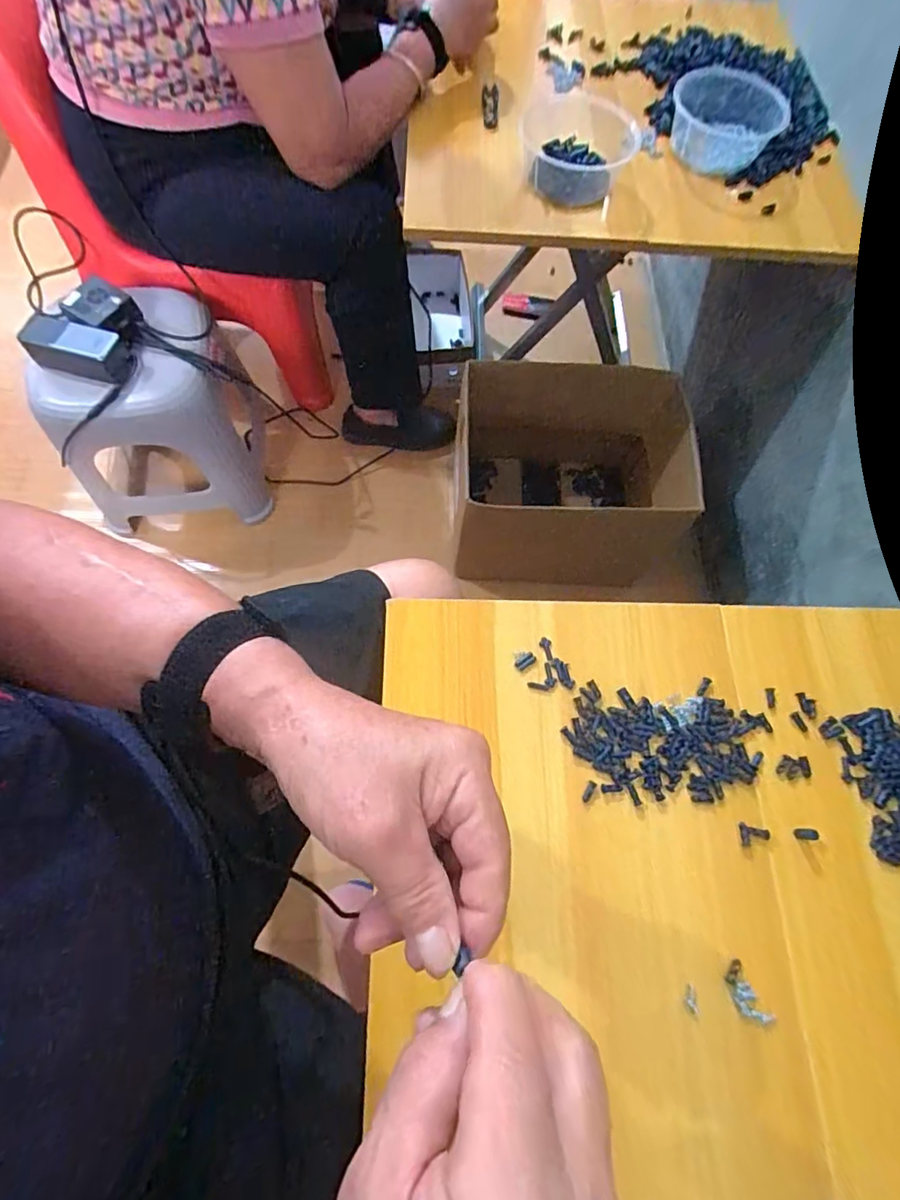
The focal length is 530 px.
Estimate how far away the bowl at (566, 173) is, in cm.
69.0
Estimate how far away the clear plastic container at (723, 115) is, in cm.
71.7
